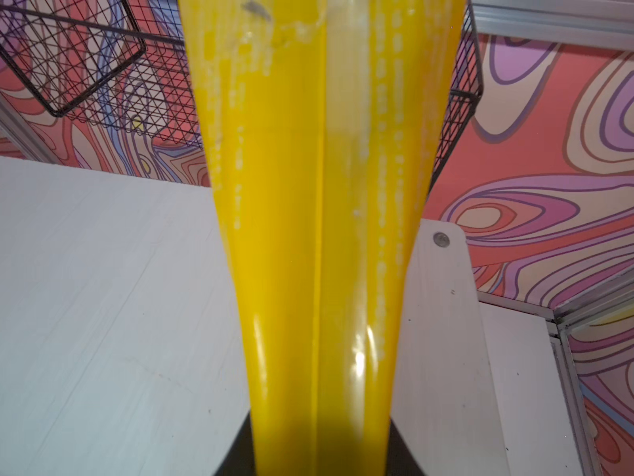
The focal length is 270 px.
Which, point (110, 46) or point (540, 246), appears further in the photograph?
point (540, 246)

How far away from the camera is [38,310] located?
164mm

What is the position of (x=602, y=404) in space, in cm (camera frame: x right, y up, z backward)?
(50.4, -27.2, -46.9)

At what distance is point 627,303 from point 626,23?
1.463 ft

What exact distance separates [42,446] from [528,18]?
0.456 metres

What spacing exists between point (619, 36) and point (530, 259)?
344 millimetres

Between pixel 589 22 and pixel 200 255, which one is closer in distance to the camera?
pixel 200 255

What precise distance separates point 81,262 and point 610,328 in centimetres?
76.7

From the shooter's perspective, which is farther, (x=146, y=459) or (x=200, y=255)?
(x=200, y=255)

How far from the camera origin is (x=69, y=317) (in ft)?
0.530

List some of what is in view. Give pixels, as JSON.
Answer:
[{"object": "pack", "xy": [318, 247]}]

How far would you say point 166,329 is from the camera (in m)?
0.159

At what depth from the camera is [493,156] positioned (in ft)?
1.215

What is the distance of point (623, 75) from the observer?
275mm

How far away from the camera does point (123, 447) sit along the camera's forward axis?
12.7 cm

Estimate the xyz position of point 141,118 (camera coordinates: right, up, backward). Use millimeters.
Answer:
(-333, 211, -506)

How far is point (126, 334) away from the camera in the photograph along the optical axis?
0.156 m

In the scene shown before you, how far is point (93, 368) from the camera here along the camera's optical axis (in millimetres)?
146
